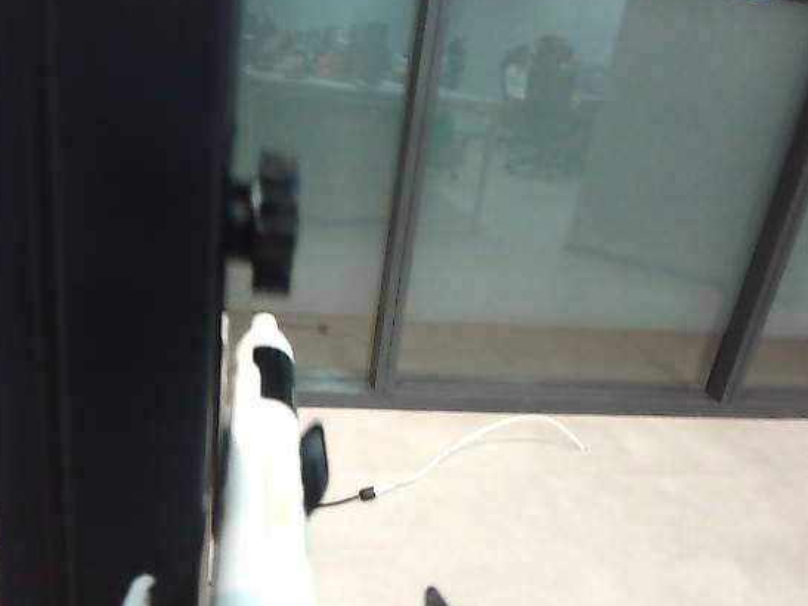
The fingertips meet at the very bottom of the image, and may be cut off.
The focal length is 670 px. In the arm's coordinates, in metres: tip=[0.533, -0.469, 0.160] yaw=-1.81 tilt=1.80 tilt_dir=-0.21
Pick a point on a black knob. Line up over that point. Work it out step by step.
Black knob: at (265, 237)
Going straight down, the gripper lands at: (289, 596)
Error right in the image: about -0.009 m
Error up in the image: about 0.012 m
Image right, in the arm's axes = (cos(yaw), sin(yaw)) = (cos(-1.81), sin(-1.81)) = (-0.237, -0.972)
Image up, in the arm's axes = (-sin(yaw), cos(yaw)) = (0.972, -0.237)
Move = error right * image right + error up * image up = -0.009 * (-0.237, -0.972) + 0.012 * (0.972, -0.237) = (0.014, 0.006) m
Target = tip + move = (0.533, -0.469) + (0.014, 0.006) = (0.547, -0.463) m
Length of the move = sqrt(0.014^2 + 0.006^2) = 0.015 m
Lined up before moving (within 0.02 m)? 0.015 < 0.02, so yes
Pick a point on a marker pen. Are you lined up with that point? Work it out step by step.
Marker pen: at (265, 544)
Going straight down, the gripper lands at: (289, 596)
Error right in the image: about -0.005 m
Error up in the image: about 0.006 m
Image right, in the arm's axes = (cos(yaw), sin(yaw)) = (cos(-1.81), sin(-1.81)) = (-0.237, -0.972)
Image up, in the arm's axes = (-sin(yaw), cos(yaw)) = (0.972, -0.237)
Move = error right * image right + error up * image up = -0.005 * (-0.237, -0.972) + 0.006 * (0.972, -0.237) = (0.007, 0.003) m
Target = tip + move = (0.533, -0.469) + (0.007, 0.003) = (0.540, -0.466) m
Length of the move = sqrt(0.007^2 + 0.003^2) = 0.008 m
Lined up (within 0.02 m)? 0.008 < 0.02, so yes
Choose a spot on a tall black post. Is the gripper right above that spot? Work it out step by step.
Tall black post: at (95, 321)
Going straight down, the gripper lands at: (289, 596)
Error right in the image: about -0.028 m
Error up in the image: about 0.002 m
Image right, in the arm's axes = (cos(yaw), sin(yaw)) = (cos(-1.81), sin(-1.81)) = (-0.237, -0.972)
Image up, in the arm's axes = (-sin(yaw), cos(yaw)) = (0.972, -0.237)
Move = error right * image right + error up * image up = -0.028 * (-0.237, -0.972) + 0.002 * (0.972, -0.237) = (0.009, 0.027) m
Target = tip + move = (0.533, -0.469) + (0.009, 0.027) = (0.542, -0.442) m
Length of the move = sqrt(0.009^2 + 0.027^2) = 0.028 m
Lined up (within 0.02 m)? 0.028 >= 0.02, so no
